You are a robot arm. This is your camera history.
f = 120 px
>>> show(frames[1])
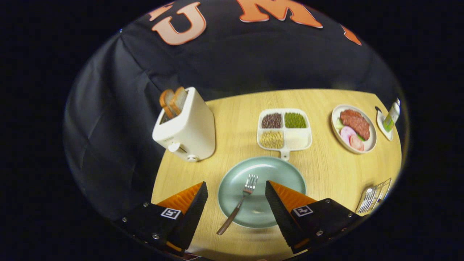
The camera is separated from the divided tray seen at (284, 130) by 33.9 centimetres.
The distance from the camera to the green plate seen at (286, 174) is 26.1 centimetres.
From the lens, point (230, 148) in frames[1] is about 38.2 centimetres away.
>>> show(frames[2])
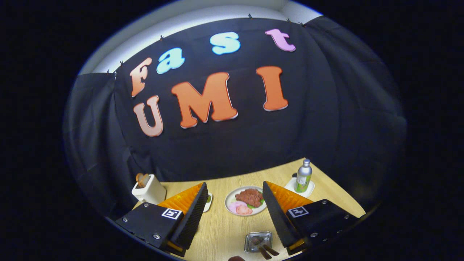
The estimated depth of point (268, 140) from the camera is 72.1 centimetres.
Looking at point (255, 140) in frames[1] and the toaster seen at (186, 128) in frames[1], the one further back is point (255, 140) in frames[1].
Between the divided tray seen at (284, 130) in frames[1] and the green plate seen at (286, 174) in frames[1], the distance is 15.3 centimetres.
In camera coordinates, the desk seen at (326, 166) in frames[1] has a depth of 24.1 centimetres.
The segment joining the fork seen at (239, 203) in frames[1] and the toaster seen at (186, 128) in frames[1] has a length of 24.3 centimetres.
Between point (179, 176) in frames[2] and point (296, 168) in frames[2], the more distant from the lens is point (179, 176) in frames[2].
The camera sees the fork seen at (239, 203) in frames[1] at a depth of 24.5 centimetres.
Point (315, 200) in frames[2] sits 35.5 centimetres from the camera.
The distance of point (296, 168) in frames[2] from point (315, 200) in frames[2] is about 31.4 centimetres.
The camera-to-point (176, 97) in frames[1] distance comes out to 28.1 centimetres.
